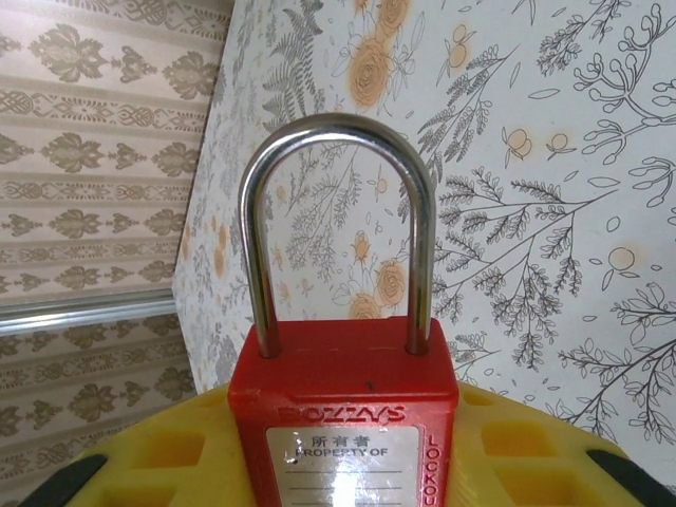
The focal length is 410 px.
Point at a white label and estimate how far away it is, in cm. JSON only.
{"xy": [332, 467], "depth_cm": 8.0}
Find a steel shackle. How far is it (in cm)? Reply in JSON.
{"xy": [330, 127], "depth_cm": 6.2}
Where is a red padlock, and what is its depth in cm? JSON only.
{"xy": [343, 409], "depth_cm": 7.2}
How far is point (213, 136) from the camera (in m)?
0.549
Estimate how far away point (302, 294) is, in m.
0.374
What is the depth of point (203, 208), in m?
0.606
